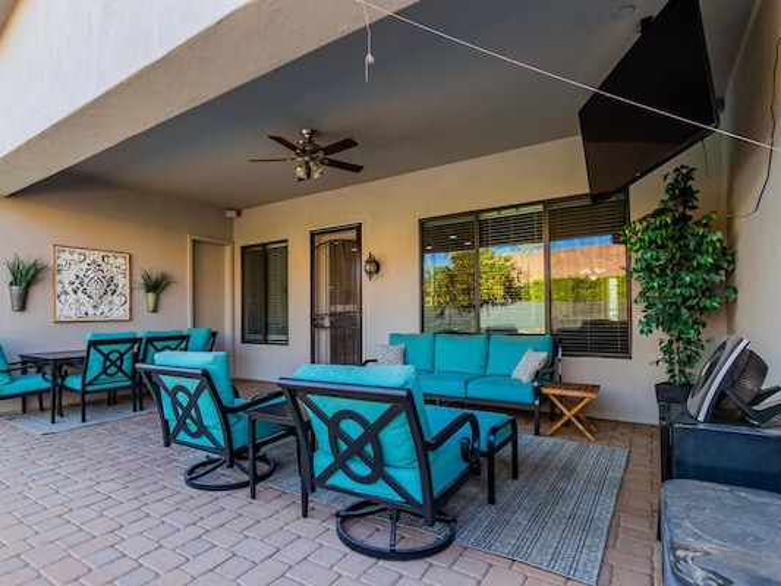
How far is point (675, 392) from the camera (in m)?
3.688
